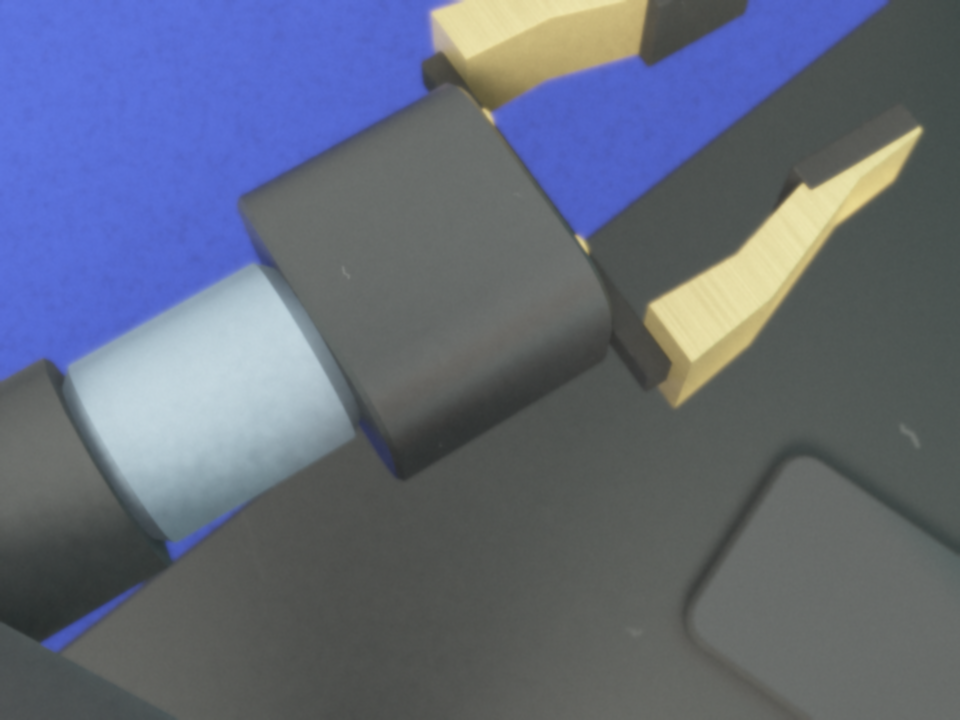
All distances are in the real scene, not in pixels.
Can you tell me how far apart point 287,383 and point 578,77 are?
1120 millimetres

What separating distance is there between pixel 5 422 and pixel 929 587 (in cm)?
30.9

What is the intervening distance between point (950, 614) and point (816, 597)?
0.147ft

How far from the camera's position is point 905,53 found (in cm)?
48.3

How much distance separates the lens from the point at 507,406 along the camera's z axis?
0.254 metres

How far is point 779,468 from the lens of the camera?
0.429m

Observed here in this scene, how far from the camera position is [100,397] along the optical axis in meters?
0.234

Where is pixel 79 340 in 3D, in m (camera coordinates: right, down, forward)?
(-0.381, -0.019, 1.207)

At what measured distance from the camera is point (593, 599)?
0.421 meters

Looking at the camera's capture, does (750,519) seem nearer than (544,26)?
No

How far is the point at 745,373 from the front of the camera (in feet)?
1.461

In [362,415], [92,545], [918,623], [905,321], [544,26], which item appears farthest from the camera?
[905,321]

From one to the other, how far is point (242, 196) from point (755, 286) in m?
0.103

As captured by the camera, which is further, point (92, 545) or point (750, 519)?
point (750, 519)

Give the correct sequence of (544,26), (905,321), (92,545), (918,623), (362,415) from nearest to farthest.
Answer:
(92,545)
(362,415)
(544,26)
(918,623)
(905,321)

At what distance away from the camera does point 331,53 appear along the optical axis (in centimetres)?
130.3

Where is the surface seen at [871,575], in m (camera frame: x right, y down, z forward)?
(0.130, 0.071, 0.420)

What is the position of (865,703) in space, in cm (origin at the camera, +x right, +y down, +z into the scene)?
(12.4, 11.1, 40.9)

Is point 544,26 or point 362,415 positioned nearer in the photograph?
point 362,415

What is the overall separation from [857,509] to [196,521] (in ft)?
0.844

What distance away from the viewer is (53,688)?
0.601ft

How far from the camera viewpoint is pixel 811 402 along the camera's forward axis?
0.444 meters

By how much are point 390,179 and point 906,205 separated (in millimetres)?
280
